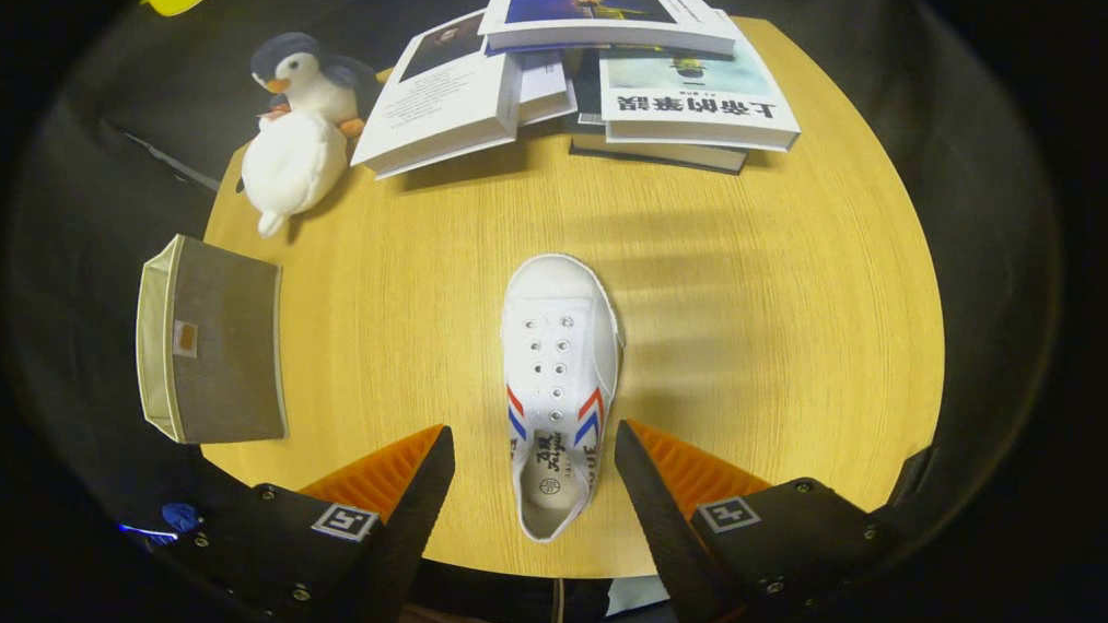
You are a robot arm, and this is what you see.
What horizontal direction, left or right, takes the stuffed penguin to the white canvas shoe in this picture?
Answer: right
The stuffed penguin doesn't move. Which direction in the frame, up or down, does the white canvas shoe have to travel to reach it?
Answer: up
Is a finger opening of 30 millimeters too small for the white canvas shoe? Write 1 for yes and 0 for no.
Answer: 1
